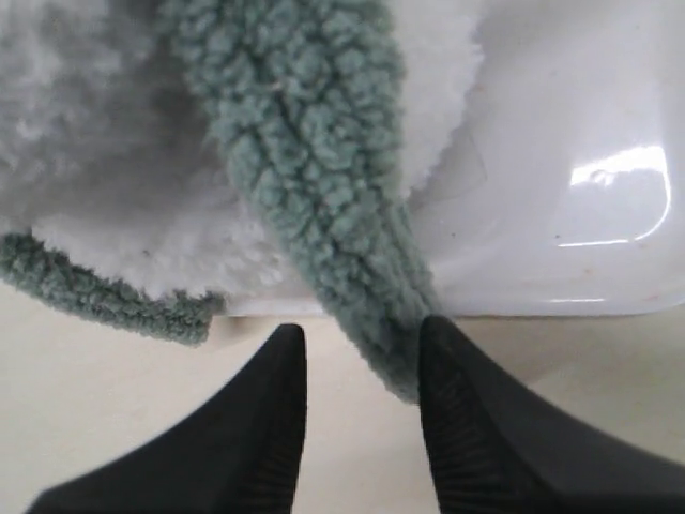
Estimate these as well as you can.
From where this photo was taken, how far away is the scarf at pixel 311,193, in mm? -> 91
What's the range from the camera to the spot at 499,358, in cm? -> 17.1
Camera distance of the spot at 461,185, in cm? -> 17.8
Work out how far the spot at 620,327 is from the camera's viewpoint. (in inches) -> 6.0
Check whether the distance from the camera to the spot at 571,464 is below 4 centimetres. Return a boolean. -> false
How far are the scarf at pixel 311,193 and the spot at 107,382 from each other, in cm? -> 24.2
